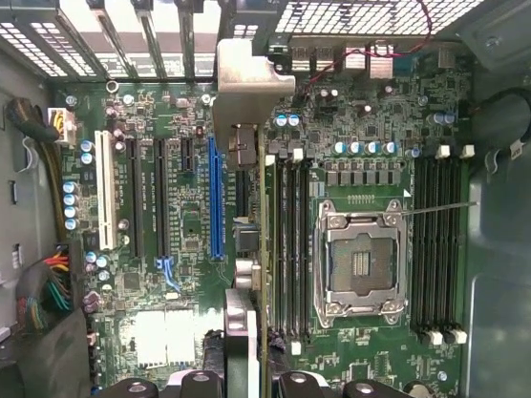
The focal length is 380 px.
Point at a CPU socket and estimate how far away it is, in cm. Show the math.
Pixel: (357, 247)
Opposite edges: (359, 212), (360, 315)
Apparent span = sqrt((360 - 359)^2 + (315 - 212)^2) = 103 px
Physical span ≈ 8.3 cm
Depth = focal length * physical span / apparent span = 380 * 8.3 / 103 = 30.6 cm
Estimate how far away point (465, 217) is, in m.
0.306
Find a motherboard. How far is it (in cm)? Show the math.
Pixel: (369, 152)
Opposite edges: (68, 228), (464, 234)
Apparent span = sqrt((464 - 68)^2 + (234 - 228)^2) = 396 px
Physical span ≈ 31.4 cm
Depth = focal length * physical span / apparent span = 380 * 31.4 / 396 = 30.1 cm
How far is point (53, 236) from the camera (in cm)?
27.7
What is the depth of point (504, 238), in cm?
27.4
